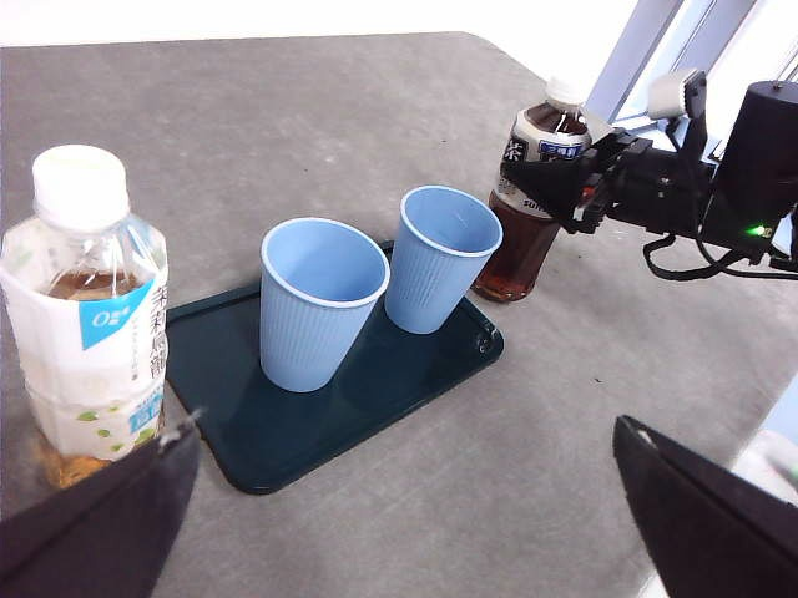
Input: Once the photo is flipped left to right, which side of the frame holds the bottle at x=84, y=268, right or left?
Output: Right
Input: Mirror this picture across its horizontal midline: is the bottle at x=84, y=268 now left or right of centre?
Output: Left
